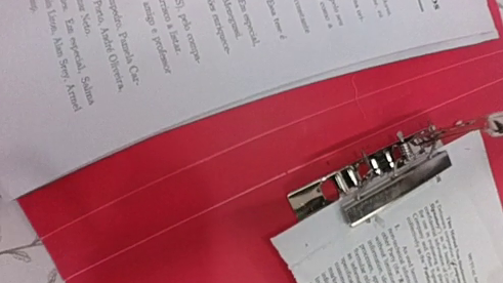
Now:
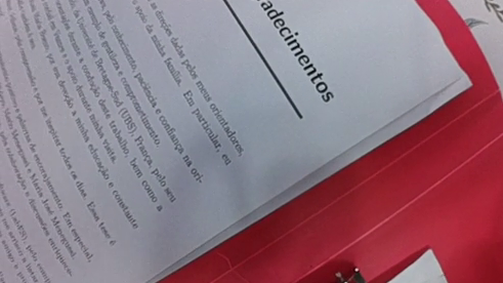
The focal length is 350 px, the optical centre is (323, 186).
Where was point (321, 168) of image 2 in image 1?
[429, 45]
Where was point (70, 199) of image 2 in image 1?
out of view
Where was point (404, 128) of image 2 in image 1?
[468, 44]
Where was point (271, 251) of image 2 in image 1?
[393, 88]
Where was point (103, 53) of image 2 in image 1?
out of view
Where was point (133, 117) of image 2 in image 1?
out of view
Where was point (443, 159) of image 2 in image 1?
[482, 73]
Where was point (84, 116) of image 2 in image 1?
out of view
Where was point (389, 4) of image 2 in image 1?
out of view
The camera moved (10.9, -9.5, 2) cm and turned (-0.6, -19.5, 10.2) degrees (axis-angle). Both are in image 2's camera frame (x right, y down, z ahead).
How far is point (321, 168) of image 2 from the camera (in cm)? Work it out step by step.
Same point in image 1: (429, 45)
Lens distortion: too large to triangulate
Depth ≈ 14.3 cm
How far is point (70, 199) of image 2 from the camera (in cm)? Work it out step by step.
Same point in image 1: out of view, so can't triangulate
Depth ≈ 12.7 cm
